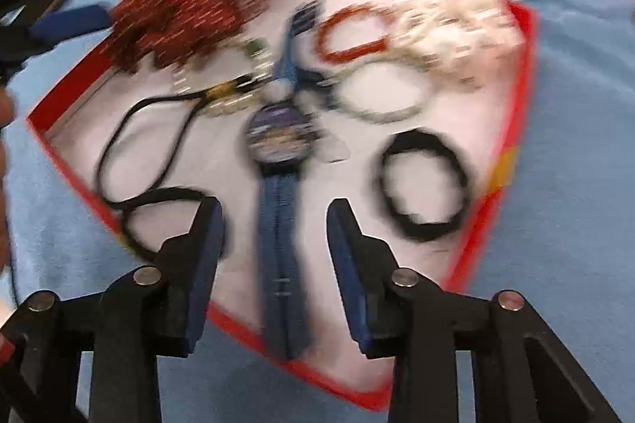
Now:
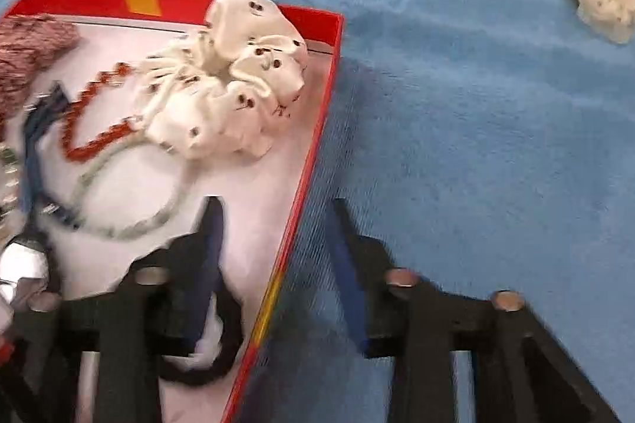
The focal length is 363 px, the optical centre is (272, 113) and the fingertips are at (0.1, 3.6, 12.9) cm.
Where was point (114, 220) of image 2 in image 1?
[369, 107]
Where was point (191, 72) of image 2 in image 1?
[451, 15]
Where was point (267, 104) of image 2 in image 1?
[496, 50]
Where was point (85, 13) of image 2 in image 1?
out of view
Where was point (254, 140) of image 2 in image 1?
[481, 73]
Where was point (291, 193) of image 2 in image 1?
[498, 120]
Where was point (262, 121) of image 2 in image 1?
[488, 62]
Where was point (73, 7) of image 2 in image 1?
out of view
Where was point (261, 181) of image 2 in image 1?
[477, 106]
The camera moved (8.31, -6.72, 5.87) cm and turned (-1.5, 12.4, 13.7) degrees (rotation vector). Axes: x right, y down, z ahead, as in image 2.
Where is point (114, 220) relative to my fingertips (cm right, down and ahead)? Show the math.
Match in image 1: (369, 107)
Lens distortion: too large to triangulate
Estimated depth ≈ 15.5 cm
Right of the camera ≈ -7.5 cm
Down from the camera ≈ 5.0 cm
Offset = (right, down, depth) - fingertips = (-7.5, 5.0, 15.5) - (0.1, 3.6, 12.9) = (-7.6, 1.4, 2.6) cm
If I closed now, would that point be between the fingertips? no
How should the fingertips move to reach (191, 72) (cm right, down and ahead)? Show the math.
Match in image 1: (451, 15)
Lens distortion: too large to triangulate
Estimated depth ≈ 16.1 cm
Right of the camera = (x - centre x) * depth / focal length = (191 - 272) * 16.1 / 363 = -3.6 cm
Down from the camera = (y - centre y) * depth / focal length = (72 - 113) * 16.1 / 363 = -1.8 cm
Offset = (right, down, depth) - fingertips = (-3.6, -1.8, 16.1) - (0.1, 3.6, 12.9) = (-3.7, -5.4, 3.2) cm
If I closed now, would that point be between the fingertips? no
